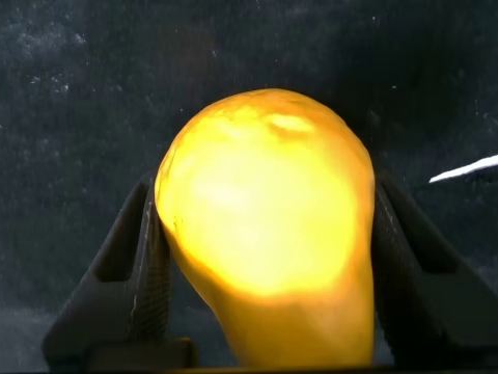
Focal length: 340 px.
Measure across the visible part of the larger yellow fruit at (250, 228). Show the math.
True size ≈ 5.5 cm
Endpoints: (165, 228), (370, 228)
Size in the image = 370 - 165 = 205 px
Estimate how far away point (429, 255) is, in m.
0.08
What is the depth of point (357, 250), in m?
0.08
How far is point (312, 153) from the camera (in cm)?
8.5
